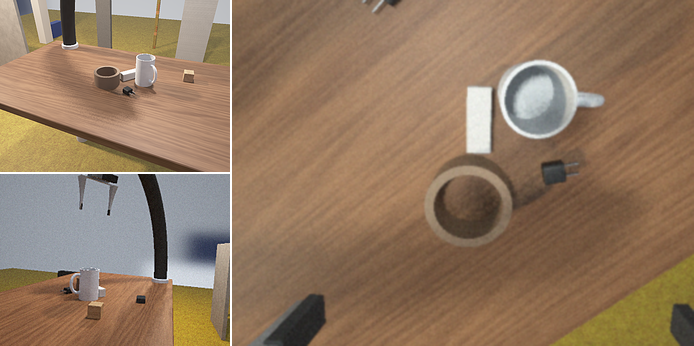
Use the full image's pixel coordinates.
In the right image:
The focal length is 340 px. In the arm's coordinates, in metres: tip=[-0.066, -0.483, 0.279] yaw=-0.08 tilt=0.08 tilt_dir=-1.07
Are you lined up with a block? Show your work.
Block: pixel (478, 119)
Where the gripper would land: (491, 134)
Gap right in the image ≈ -0.015 m
Gap up in the image ≈ 0.021 m
Image right, in the arm's axes = (cos(yaw), sin(yaw)) = (cos(-0.08), sin(-0.08)) = (0.997, -0.080)
Image up, in the arm's axes = (-sin(yaw), cos(yaw)) = (0.080, 0.997)
Move = gap right · image right + gap up · image up = -0.015 · (0.997, -0.080) + 0.021 · (0.080, 0.997) = (-0.013, 0.022) m
Target = tip + move = (-0.066, -0.483) + (-0.013, 0.022) = (-0.079, -0.461) m
Distance to move = √((-0.013)² + 0.022²) = 0.026 m
Lined up (within 0.02 m)? 0.026 ≥ 0.02, so no
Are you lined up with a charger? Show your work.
Charger: pixel (555, 171)
Where the gripper would land: (491, 134)
Gap right in the image ≈ 0.074 m
Gap up in the image ≈ -0.039 m
Image right, in the arm's axes = (cos(yaw), sin(yaw)) = (cos(-0.08), sin(-0.08)) = (0.997, -0.080)
Image up, in the arm's axes = (-sin(yaw), cos(yaw)) = (0.080, 0.997)
Move = gap right · image right + gap up · image up = 0.074 · (0.997, -0.080) + (-0.039) · (0.080, 0.997) = (0.071, -0.045) m
Target = tip + move = (-0.066, -0.483) + (0.071, -0.045) = (0.005, -0.528) m
Distance to move = √(0.071² + (-0.045)²) = 0.084 m
Lined up (within 0.02 m)? 0.084 ≥ 0.02, so no
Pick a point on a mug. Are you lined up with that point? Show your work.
Mug: pixel (541, 97)
Where the gripper would land: (491, 134)
Gap right in the image ≈ 0.056 m
Gap up in the image ≈ 0.045 m
Image right, in the arm's axes = (cos(yaw), sin(yaw)) = (cos(-0.08), sin(-0.08)) = (0.997, -0.080)
Image up, in the arm's axes = (-sin(yaw), cos(yaw)) = (0.080, 0.997)
Move = gap right · image right + gap up · image up = 0.056 · (0.997, -0.080) + 0.045 · (0.080, 0.997) = (0.059, 0.040) m
Target = tip + move = (-0.066, -0.483) + (0.059, 0.040) = (-0.007, -0.443) m
Distance to move = √(0.059² + 0.040²) = 0.071 m
Lined up (within 0.02 m)? 0.071 ≥ 0.02, so no
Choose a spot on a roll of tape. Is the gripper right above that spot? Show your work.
Roll of tape: pixel (460, 226)
Where the gripper would land: (491, 134)
Gap right in the image ≈ -0.036 m
Gap up in the image ≈ -0.110 m
Image right, in the arm's axes = (cos(yaw), sin(yaw)) = (cos(-0.08), sin(-0.08)) = (0.997, -0.080)
Image up, in the arm's axes = (-sin(yaw), cos(yaw)) = (0.080, 0.997)
Move = gap right · image right + gap up · image up = -0.036 · (0.997, -0.080) + (-0.110) · (0.080, 0.997) = (-0.045, -0.107) m
Target = tip + move = (-0.066, -0.483) + (-0.045, -0.107) = (-0.111, -0.590) m
Distance to move = √((-0.045)² + (-0.107)²) = 0.116 m
Lined up (within 0.02 m)? 0.116 ≥ 0.02, so no
